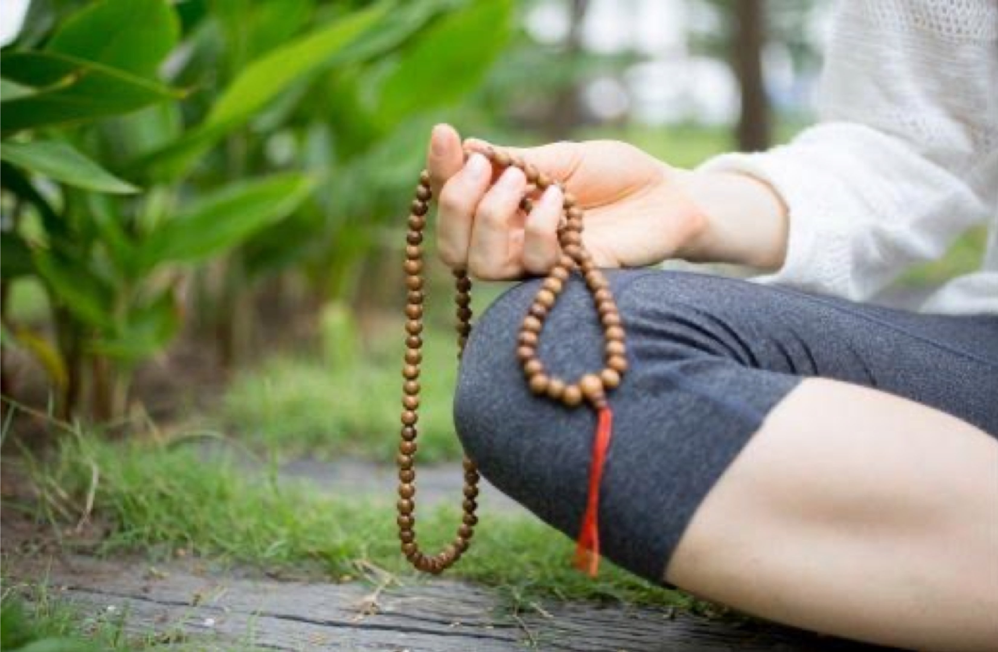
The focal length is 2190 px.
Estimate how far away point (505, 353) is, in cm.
110.4
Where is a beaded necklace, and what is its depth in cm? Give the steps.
Location: (526, 357)
Endpoints: (451, 564), (532, 166)
Size in the image = √((532 - 451)² + (564 - 166)²) = 406 px
Physical size ≈ 21.1 cm
Depth = focal length · physical size / size in the image = 2190 · 21.1 / 406 = 113.8 cm
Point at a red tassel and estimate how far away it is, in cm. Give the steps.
Location: (593, 501)
Endpoints: (587, 571), (605, 405)
Size in the image = √((605 - 587)² + (571 - 405)²) = 167 px
Physical size ≈ 8.2 cm
Depth = focal length · physical size / size in the image = 2190 · 8.2 / 167 = 107.5 cm
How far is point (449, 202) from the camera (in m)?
1.14
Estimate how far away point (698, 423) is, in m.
1.06
